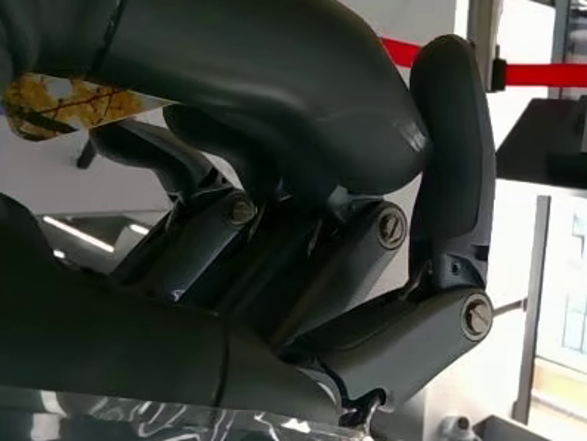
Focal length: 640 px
Does the point at 549,184 appear closer to the camera than the point at 531,314 in this picture? (yes/no) Answer: yes
Check which of the point at 572,184 and the point at 527,221 is farther from the camera. Answer: point at 527,221
How far do you reckon the point at 572,184 is from the point at 527,221, in metres? Leave out the unit. Answer: 2.59
How far is the point at 549,184 away from the point at 531,314, in metres? Leave out the unit. Answer: 2.84
